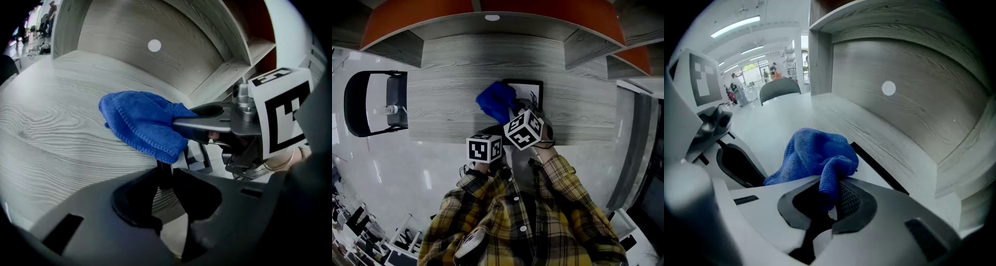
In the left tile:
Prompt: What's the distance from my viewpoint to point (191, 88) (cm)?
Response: 39.6 cm.

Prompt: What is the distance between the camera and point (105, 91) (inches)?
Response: 4.8 in.

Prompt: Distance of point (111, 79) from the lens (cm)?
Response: 14.7 cm.

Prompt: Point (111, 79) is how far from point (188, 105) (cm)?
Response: 31.8 cm.

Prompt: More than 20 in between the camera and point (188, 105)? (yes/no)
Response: No.

